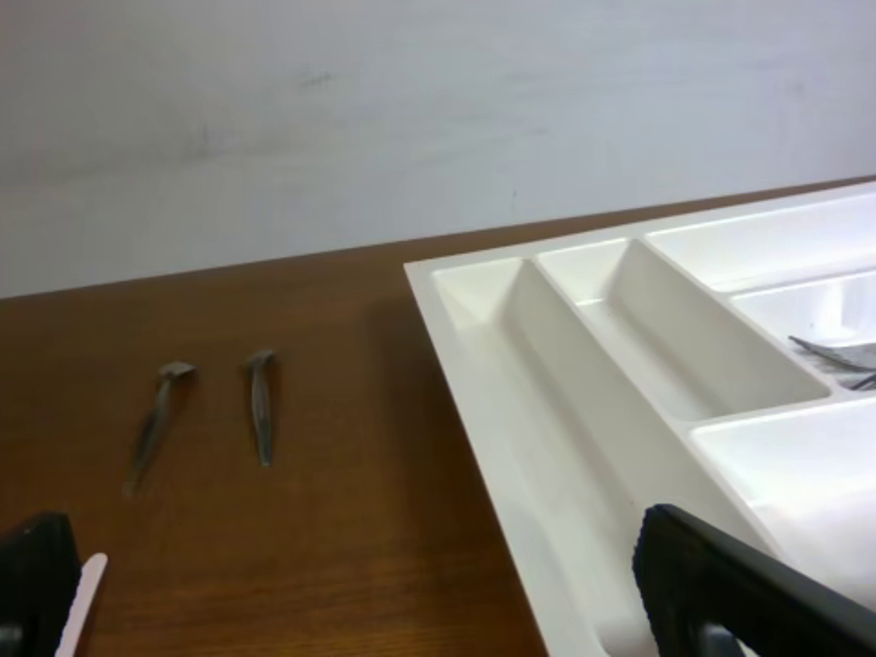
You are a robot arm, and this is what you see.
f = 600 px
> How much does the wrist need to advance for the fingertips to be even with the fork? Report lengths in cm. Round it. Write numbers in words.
twenty-four centimetres
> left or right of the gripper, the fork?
right
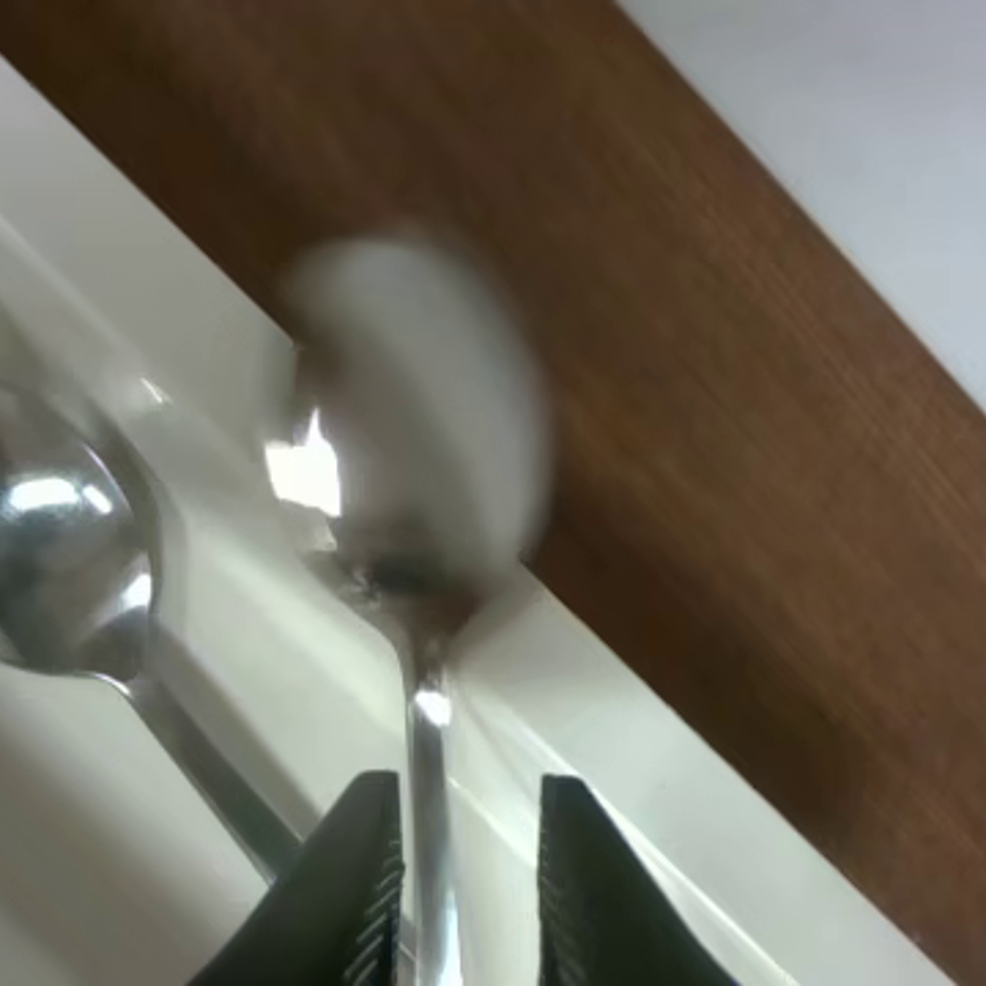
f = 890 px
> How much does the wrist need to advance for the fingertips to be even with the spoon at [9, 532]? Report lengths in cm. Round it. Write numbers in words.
seven centimetres
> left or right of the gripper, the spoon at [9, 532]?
left
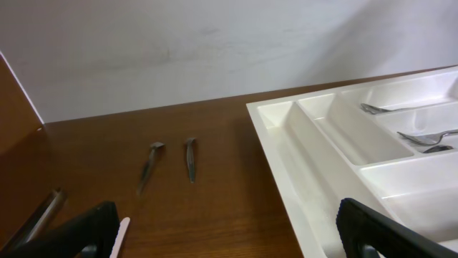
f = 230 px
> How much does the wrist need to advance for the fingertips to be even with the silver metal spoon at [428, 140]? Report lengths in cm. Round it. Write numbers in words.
twenty-four centimetres
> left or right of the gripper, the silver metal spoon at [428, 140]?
right
